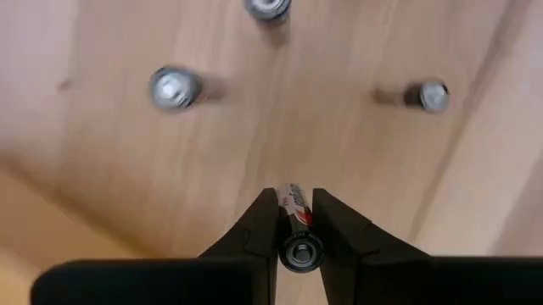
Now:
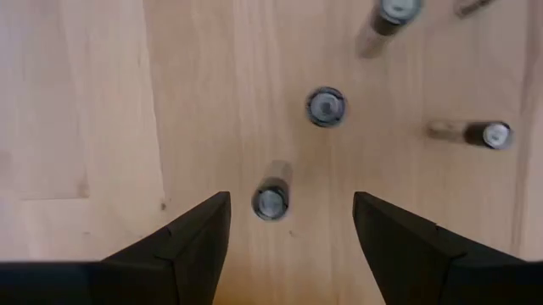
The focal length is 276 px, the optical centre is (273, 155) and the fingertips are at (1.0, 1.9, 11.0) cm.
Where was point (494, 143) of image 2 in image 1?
[429, 102]
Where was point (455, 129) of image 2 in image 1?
[398, 90]
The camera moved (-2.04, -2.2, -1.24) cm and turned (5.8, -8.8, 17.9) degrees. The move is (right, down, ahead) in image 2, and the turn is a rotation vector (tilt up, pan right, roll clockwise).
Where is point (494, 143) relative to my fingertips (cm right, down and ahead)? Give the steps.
Match in image 1: (429, 102)
Lens distortion: small
Without the rotation = (429, 102) rotated by (-5.8, 8.8, -17.9) degrees = (463, 71)
Parallax in y = 71 - 143 = -72 px
Pixels from centre = 71 - 155 = -84 px
Depth = (focal length * move down - pixels from centre * move ahead) / parallax = (276 * (-2.2) - (-84) * (-1.24)) / (-72) = (-607.2 - 104.16) / (-72) = -711.36 / (-72) = 9.9 cm
Right of the camera = (x - centre x) * depth / focal length = (494 - 273) * 9.9 / 276 = 7.9 cm
Down from the camera = (y - centre y) * depth / focal length = (143 - 155) * 9.9 / 276 = -0.4 cm
From the fingertips = (right, down, depth) - fingertips = (7.9, -0.4, 9.9) - (1.0, 1.9, 11.0) = (6.9, -2.3, -1.1) cm
Is that point where the fingertips would close? no
